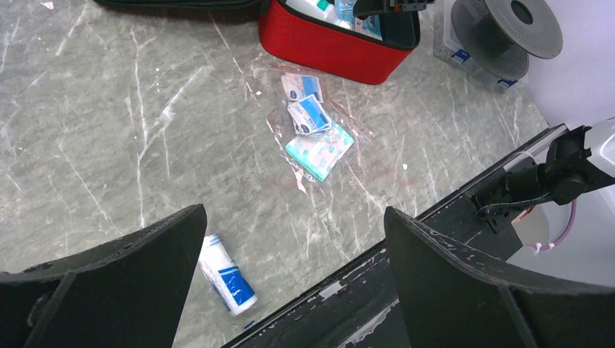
Seen from the camera, the spot at (416, 246) lies at a depth of 11 centimeters.
Seen from the camera, the spot at (65, 141) lies at a depth of 32 centimeters.
Seen from the camera, the white-and-blue tube at pixel (226, 274) lies at a depth of 31 centimeters.
Seen from the camera, the spot at (199, 62) lies at a depth of 41 centimeters.
Seen from the camera, the spot at (310, 45) lies at a depth of 43 centimeters.
Seen from the camera, the spot at (197, 150) lies at a depth of 37 centimeters.
The range from the camera to the spot at (443, 135) is 54 centimeters.
The image puts the spot at (315, 139) at a depth of 43 centimeters.
